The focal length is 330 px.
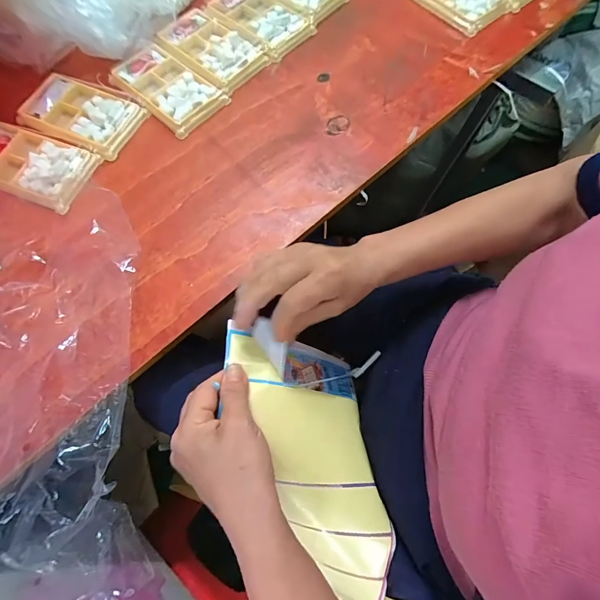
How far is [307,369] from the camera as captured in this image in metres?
0.33

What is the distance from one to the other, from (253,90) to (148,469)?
32.40 inches

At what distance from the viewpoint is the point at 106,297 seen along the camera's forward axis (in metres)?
0.31

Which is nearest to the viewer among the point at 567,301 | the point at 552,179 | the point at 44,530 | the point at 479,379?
the point at 567,301

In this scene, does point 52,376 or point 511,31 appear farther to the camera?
point 511,31

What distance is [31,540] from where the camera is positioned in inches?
9.87

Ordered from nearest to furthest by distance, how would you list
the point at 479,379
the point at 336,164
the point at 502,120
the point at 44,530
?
the point at 479,379, the point at 44,530, the point at 336,164, the point at 502,120

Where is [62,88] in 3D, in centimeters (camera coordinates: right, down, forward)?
(-27.9, -24.8, 38.5)

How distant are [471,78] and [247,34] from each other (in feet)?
0.93

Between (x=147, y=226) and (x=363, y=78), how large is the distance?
1.017ft

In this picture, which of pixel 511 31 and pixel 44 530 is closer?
pixel 44 530

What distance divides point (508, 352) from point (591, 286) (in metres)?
0.06

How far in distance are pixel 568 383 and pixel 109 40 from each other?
1.775 ft

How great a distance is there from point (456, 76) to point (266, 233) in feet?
1.02

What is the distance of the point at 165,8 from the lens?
415 mm

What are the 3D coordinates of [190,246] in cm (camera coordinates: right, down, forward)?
(-11.2, -5.5, 33.3)

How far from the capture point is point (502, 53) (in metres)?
0.41

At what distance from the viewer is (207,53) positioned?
15.80 inches

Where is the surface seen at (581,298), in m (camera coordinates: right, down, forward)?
(0.159, -0.001, 0.185)

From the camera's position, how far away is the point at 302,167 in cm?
36.2

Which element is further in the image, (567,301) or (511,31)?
(511,31)

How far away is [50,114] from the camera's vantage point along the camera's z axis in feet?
1.23

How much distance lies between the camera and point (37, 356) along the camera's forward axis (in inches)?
11.73
